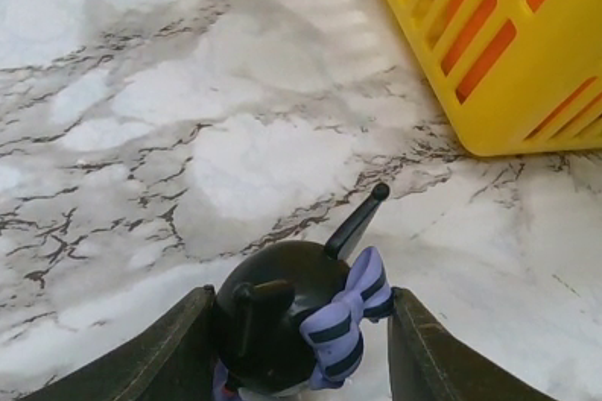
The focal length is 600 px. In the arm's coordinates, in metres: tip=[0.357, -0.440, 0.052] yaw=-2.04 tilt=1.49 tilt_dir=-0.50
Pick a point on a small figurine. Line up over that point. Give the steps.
Small figurine: at (292, 306)
Where the gripper would land: (303, 305)
Offset right in the picture ~ -0.010 m
Offset up in the picture ~ -0.014 m
Picture right, in the arm's axes = (cos(yaw), sin(yaw)) = (cos(-2.04), sin(-2.04)) = (-0.452, -0.892)
Picture up, in the arm's axes = (-sin(yaw), cos(yaw)) = (0.892, -0.452)
Move = offset right * picture right + offset up * picture up = -0.010 * (-0.452, -0.892) + (-0.014) * (0.892, -0.452) = (-0.008, 0.015) m
Goal = tip + move = (0.357, -0.440) + (-0.008, 0.015) = (0.349, -0.425) m
Length of the move = sqrt((-0.008)**2 + 0.015**2) = 0.017 m
Lined up before the move (within 0.02 m)? 0.017 < 0.02, so yes
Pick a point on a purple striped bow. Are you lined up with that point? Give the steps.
Purple striped bow: at (330, 330)
Where the gripper would land: (303, 305)
Offset right in the picture ~ -0.003 m
Offset up in the picture ~ -0.020 m
Picture right, in the arm's axes = (cos(yaw), sin(yaw)) = (cos(-2.04), sin(-2.04)) = (-0.452, -0.892)
Picture up, in the arm's axes = (-sin(yaw), cos(yaw)) = (0.892, -0.452)
Move = offset right * picture right + offset up * picture up = -0.003 * (-0.452, -0.892) + (-0.020) * (0.892, -0.452) = (-0.016, 0.012) m
Goal = tip + move = (0.357, -0.440) + (-0.016, 0.012) = (0.341, -0.428) m
Length of the move = sqrt((-0.016)**2 + 0.012**2) = 0.02000 m
Lined up (within 0.02 m)? 0.02000 >= 0.02, so no
